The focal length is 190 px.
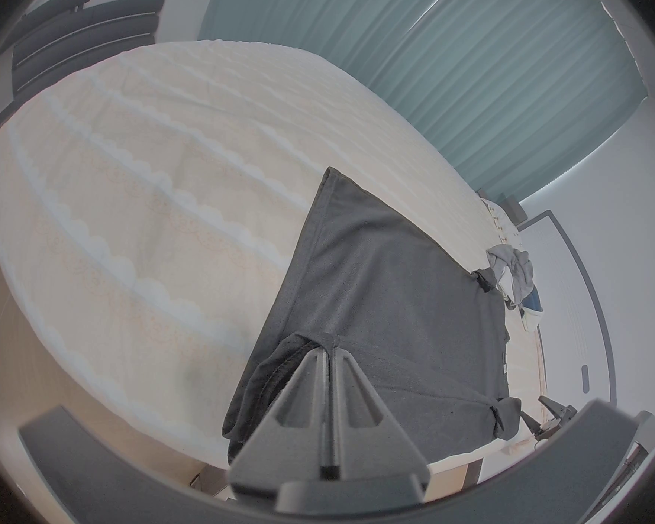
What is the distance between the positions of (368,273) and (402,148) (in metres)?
0.524

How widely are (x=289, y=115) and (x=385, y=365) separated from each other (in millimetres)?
393

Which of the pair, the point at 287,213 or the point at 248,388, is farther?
the point at 287,213

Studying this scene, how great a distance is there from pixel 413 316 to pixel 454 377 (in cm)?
11.8

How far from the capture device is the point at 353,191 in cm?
25.6

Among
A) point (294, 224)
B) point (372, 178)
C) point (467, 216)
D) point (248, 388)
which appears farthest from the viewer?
point (467, 216)

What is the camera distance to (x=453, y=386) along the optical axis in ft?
0.675

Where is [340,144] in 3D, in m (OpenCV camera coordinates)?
(0.024, -0.214, 0.317)

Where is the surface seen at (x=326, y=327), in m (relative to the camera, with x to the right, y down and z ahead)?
(-0.001, 0.055, 0.159)

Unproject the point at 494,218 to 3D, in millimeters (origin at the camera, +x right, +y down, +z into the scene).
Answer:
(1183, -294, 1080)

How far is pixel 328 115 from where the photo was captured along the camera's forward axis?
358mm

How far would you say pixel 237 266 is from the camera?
0.480 feet

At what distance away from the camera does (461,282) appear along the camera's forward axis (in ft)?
1.098

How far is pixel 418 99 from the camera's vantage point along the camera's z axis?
41.46 inches

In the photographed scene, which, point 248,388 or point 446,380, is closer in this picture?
point 248,388

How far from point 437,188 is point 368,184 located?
1.233 ft

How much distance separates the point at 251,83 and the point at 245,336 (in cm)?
43.6

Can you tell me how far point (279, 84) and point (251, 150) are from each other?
0.290 metres

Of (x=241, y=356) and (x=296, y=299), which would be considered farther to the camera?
(x=296, y=299)

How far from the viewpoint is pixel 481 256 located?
52.5cm

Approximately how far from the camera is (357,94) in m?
0.624

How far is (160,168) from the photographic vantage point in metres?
0.132

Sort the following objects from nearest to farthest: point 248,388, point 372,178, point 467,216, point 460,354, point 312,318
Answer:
1. point 248,388
2. point 312,318
3. point 460,354
4. point 372,178
5. point 467,216
